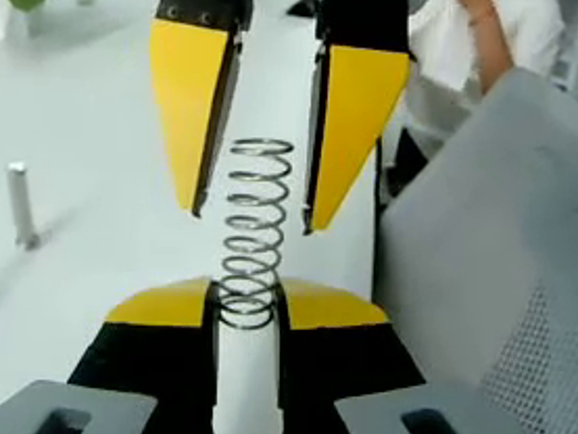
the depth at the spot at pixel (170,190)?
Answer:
33.1 centimetres
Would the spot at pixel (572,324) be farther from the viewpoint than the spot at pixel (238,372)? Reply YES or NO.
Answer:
NO
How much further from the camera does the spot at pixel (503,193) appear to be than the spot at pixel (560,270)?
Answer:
5.0 centimetres
